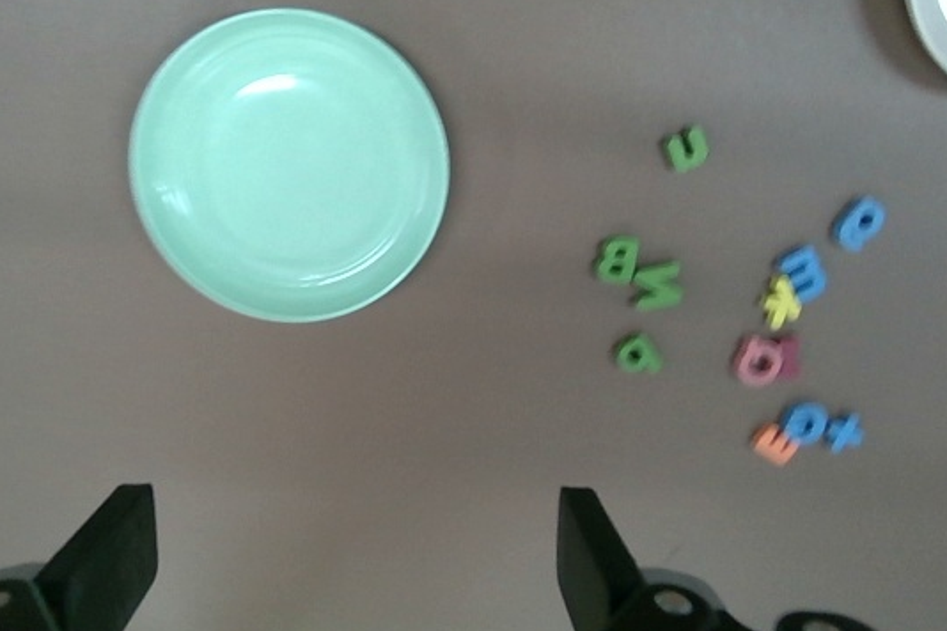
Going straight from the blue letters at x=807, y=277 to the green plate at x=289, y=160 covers 37.3 centimetres.
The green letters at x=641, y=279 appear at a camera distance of 48.2 centimetres.
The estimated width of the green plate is 20.1 centimetres.
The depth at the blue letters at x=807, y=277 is 48.7 centimetres.
